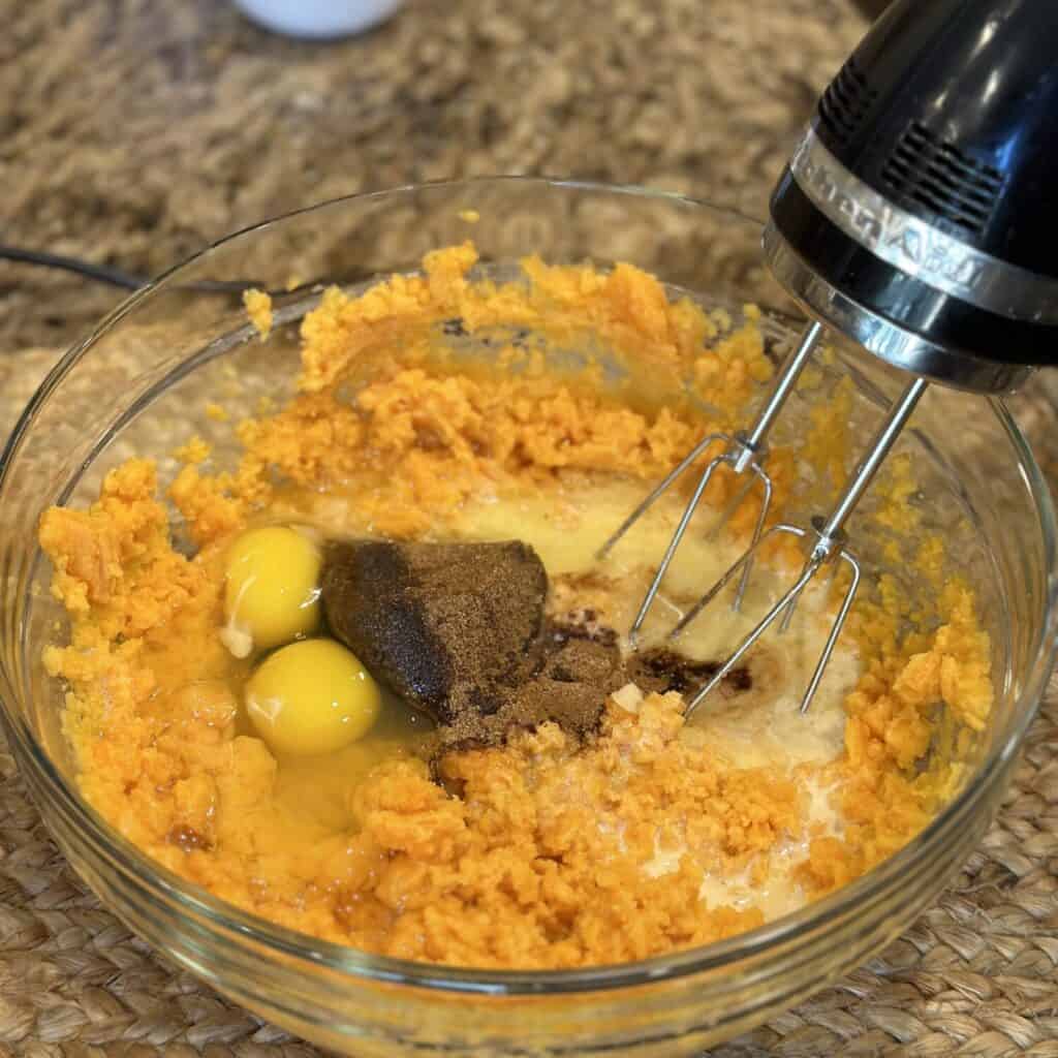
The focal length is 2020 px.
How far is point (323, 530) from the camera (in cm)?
59.4
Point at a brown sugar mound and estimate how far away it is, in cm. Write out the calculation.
Location: (467, 635)
Edges: (324, 568), (604, 704)
Size in the image = sqrt((604 - 324)**2 + (704 - 568)**2) = 311 px
Real size ~ 8.4 cm
Depth = focal length * real size / size in the image = 2020 * 8.4 / 311 = 54.6 cm
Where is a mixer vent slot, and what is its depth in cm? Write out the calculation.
Location: (942, 179)
Edges: (896, 149), (992, 210)
Size in the image = sqrt((992 - 896)**2 + (210 - 149)**2) = 114 px
Real size ~ 2.5 cm
Depth = focal length * real size / size in the image = 2020 * 2.5 / 114 = 44.3 cm
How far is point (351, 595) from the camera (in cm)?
56.0
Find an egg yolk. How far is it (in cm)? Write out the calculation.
Location: (311, 698)
Edges: (247, 704), (378, 693)
Size in the image = sqrt((378 - 247)**2 + (704 - 693)**2) = 131 px
Real size ~ 3.5 cm
Depth = focal length * real size / size in the image = 2020 * 3.5 / 131 = 54.0 cm
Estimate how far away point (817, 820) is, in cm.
52.2
